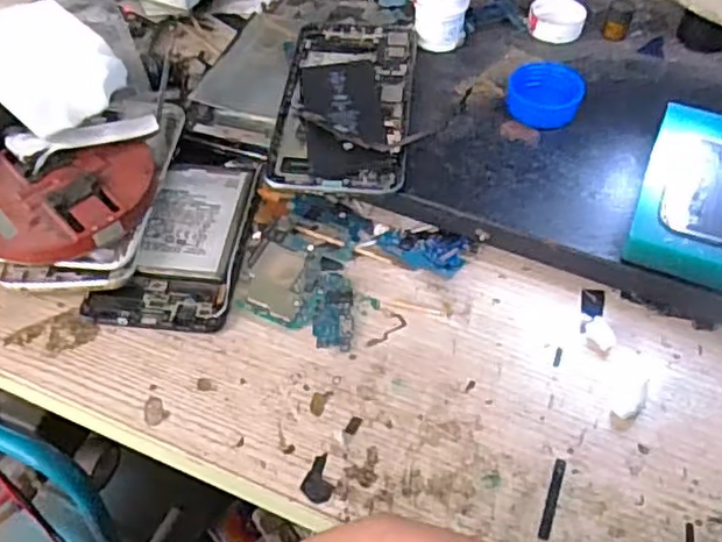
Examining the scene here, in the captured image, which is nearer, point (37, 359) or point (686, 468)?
point (686, 468)

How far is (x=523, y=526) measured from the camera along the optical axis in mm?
296

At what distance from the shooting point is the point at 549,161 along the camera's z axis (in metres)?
0.397

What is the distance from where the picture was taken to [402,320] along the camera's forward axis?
1.185 feet

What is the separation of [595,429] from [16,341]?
0.276m

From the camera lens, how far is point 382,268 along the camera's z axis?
38.1 cm

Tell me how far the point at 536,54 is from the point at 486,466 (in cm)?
27.1

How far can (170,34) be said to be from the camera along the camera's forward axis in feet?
1.663

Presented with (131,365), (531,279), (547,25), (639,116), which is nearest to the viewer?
(131,365)

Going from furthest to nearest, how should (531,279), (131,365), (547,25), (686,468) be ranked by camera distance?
1. (547,25)
2. (531,279)
3. (131,365)
4. (686,468)

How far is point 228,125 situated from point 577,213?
205 mm

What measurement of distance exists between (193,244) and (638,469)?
23.9cm

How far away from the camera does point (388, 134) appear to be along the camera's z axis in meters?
0.402

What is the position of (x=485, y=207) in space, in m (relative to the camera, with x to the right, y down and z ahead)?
(0.064, -0.033, 0.377)

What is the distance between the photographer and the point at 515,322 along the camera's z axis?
1.185 ft

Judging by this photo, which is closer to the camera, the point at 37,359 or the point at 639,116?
the point at 37,359

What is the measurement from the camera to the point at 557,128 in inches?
16.32

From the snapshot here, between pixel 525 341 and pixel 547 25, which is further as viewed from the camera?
pixel 547 25

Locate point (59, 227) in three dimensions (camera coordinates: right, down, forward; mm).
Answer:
(-148, -21, 354)

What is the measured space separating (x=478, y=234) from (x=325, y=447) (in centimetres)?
13.6

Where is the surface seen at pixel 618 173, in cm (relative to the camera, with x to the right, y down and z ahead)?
(13.7, -5.2, 39.3)

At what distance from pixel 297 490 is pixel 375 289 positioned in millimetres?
112

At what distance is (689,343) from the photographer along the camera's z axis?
354mm
